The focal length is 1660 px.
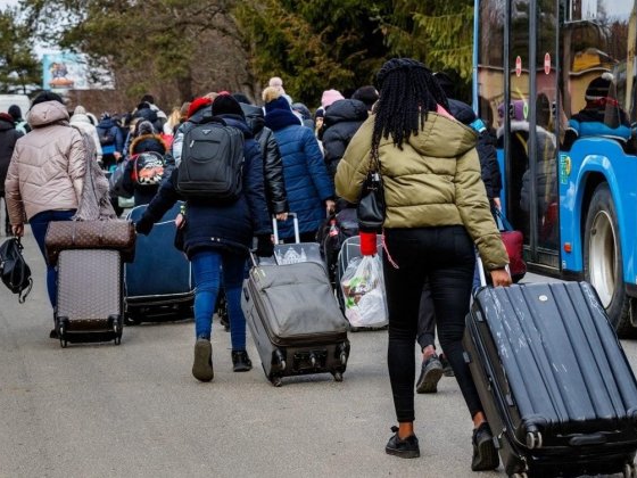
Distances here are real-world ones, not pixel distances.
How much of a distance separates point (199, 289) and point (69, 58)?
4609cm

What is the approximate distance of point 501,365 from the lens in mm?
6446

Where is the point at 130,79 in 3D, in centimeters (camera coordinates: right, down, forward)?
(-642, -545, 5636)

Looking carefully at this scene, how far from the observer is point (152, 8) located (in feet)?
141

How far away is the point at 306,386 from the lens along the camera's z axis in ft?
31.7

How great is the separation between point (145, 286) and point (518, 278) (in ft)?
11.3

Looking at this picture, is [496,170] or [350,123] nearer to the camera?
[496,170]

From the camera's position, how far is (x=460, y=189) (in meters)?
6.95

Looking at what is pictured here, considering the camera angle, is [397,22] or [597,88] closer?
[597,88]

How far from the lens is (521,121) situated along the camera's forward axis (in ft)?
45.2

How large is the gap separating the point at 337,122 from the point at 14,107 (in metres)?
13.4

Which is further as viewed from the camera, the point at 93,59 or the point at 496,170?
the point at 93,59

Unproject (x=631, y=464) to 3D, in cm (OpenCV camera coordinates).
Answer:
(120, 86, 634)

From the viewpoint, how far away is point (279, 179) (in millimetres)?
10397

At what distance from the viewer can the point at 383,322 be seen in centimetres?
1224

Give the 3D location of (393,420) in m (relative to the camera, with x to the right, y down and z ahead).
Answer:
(0.37, 0.91, 8.33)

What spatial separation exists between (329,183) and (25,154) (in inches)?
92.1

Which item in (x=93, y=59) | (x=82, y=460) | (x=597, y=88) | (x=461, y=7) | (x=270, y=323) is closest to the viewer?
(x=82, y=460)

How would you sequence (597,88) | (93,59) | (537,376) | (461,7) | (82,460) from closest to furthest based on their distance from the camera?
(537,376) → (82,460) → (597,88) → (461,7) → (93,59)

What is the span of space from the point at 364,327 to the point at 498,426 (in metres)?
5.82

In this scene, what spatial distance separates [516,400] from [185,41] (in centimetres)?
3710

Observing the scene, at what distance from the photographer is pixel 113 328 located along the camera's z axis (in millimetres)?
11662

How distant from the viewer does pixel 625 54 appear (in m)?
11.0
